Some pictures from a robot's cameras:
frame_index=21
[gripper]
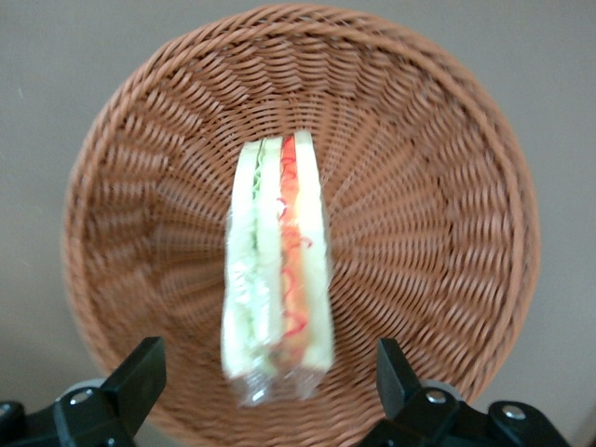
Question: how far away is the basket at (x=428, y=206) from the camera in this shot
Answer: 10.3in

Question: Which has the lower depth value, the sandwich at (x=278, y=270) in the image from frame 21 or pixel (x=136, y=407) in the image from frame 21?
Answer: pixel (x=136, y=407) in the image from frame 21

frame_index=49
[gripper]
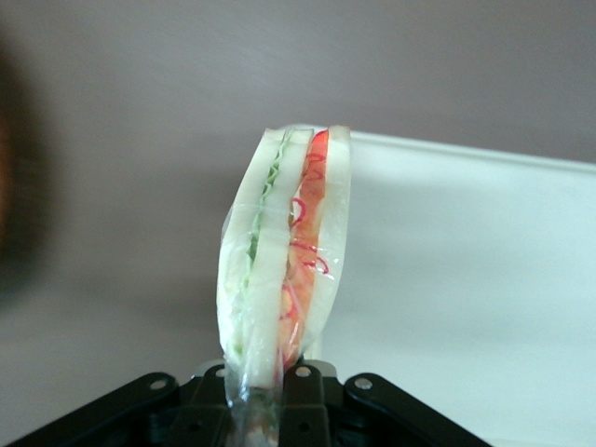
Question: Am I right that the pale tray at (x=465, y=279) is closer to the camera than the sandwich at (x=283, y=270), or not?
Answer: no

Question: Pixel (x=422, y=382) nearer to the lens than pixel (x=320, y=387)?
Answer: no

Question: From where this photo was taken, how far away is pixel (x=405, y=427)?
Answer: 3.6in

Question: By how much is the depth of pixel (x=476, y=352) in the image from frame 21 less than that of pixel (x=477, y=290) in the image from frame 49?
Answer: 1.6in

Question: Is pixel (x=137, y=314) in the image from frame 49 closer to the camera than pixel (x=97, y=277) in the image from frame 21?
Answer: no

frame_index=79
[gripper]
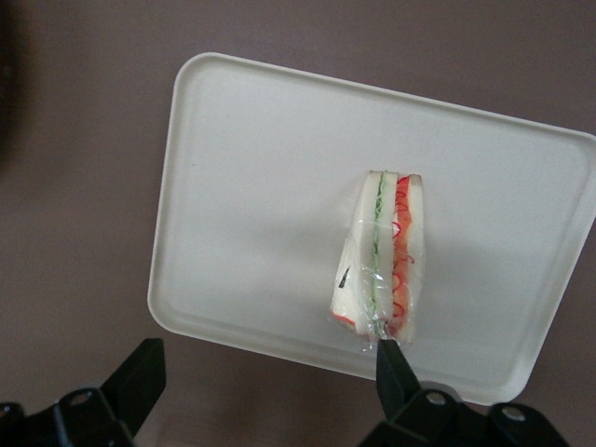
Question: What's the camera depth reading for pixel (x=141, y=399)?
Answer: 4.9in

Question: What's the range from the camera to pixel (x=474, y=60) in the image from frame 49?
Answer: 9.2in

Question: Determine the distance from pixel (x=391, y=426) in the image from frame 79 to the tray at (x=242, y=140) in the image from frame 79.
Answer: 11.0in

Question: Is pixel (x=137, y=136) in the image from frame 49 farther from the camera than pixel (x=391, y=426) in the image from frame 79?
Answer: yes

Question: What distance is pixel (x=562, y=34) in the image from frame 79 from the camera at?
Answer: 11.3in

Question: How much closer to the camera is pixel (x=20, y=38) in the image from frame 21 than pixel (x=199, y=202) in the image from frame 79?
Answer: 3.3in

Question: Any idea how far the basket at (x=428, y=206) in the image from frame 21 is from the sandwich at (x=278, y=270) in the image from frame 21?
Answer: 5.6in

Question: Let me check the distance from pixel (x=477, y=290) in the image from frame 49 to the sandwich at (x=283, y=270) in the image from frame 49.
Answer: 8.4in

